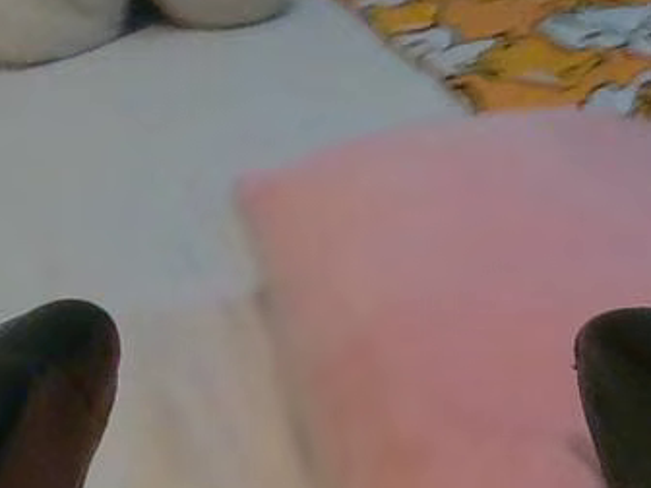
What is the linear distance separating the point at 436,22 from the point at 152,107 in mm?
385

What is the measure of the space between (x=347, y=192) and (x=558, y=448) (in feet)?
0.567

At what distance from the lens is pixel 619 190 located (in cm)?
32.7

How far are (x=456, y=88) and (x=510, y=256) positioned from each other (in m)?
0.546

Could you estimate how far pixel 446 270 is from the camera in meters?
0.293

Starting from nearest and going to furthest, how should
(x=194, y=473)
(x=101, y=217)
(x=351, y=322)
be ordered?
(x=351, y=322), (x=194, y=473), (x=101, y=217)

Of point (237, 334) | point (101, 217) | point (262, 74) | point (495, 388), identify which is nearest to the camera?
point (495, 388)

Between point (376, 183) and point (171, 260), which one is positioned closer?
point (376, 183)

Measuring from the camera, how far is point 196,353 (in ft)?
1.506

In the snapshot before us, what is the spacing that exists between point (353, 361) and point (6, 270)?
0.370 metres

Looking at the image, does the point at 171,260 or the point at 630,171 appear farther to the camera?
the point at 171,260

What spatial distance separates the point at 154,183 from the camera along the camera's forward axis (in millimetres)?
677

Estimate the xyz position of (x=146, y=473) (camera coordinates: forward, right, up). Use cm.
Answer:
(37.7, -8.6, -11.1)

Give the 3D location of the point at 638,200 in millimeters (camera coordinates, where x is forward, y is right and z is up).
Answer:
(320, 123, 17)

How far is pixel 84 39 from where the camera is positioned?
3.428 feet

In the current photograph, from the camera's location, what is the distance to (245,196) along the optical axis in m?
0.455

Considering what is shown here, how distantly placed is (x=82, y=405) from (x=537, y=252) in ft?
0.750

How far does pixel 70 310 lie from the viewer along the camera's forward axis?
3.87 inches

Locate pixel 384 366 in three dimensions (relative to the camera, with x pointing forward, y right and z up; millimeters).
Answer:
(269, 20, -42)

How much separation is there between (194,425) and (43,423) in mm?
341

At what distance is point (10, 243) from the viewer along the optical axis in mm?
601

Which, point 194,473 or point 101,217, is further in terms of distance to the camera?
point 101,217

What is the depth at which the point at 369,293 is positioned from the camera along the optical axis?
0.301 meters
